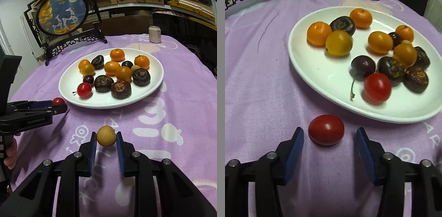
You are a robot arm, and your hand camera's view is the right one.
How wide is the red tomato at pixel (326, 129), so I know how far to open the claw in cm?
3cm
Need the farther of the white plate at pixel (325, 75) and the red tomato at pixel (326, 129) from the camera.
The white plate
